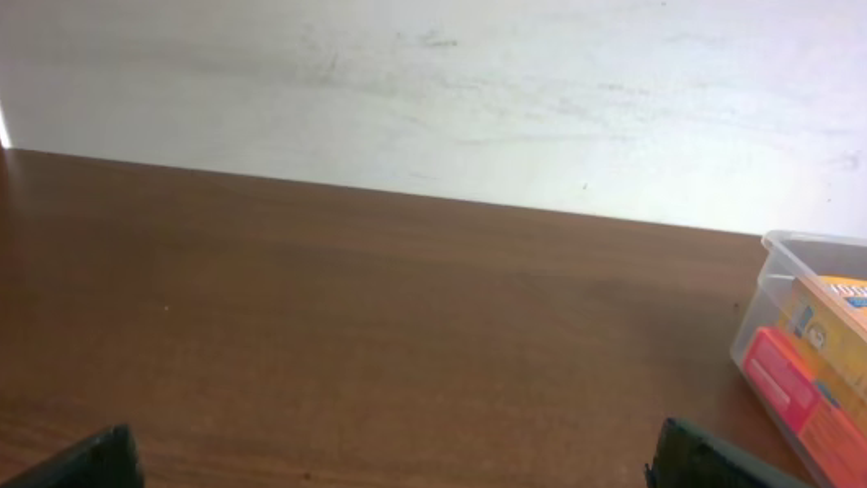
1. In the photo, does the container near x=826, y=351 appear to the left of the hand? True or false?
False.
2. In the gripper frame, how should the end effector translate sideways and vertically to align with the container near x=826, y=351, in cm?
Right by 26.0 cm; down by 11.9 cm.
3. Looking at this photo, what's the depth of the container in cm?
About 32.3 cm.
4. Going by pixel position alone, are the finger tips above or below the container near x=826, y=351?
Below.
